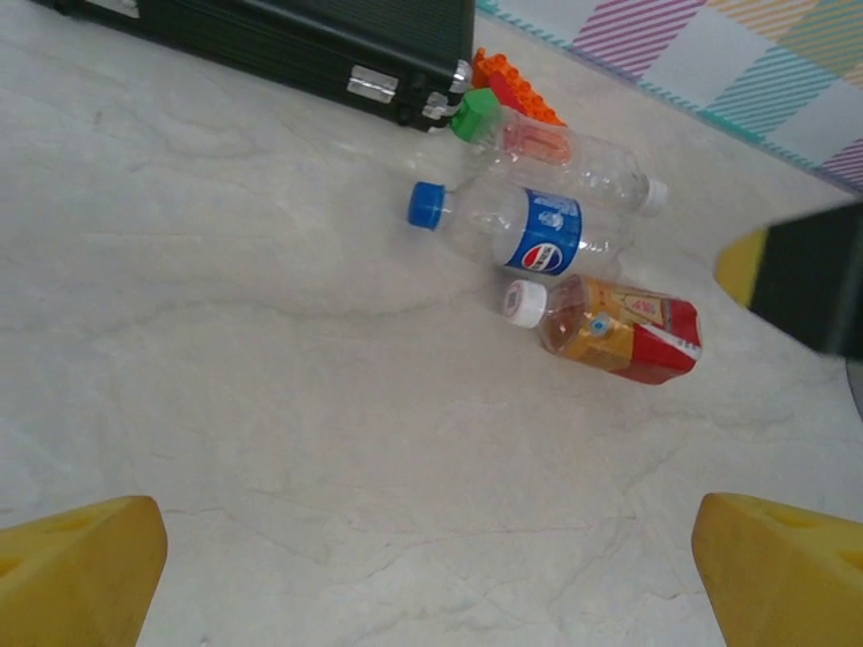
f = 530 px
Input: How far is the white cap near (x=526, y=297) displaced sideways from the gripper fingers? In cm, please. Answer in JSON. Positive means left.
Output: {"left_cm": -6.5}
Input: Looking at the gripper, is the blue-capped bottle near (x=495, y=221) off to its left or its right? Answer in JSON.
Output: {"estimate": "right"}
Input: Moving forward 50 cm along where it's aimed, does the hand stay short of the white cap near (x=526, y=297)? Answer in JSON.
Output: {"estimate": false}
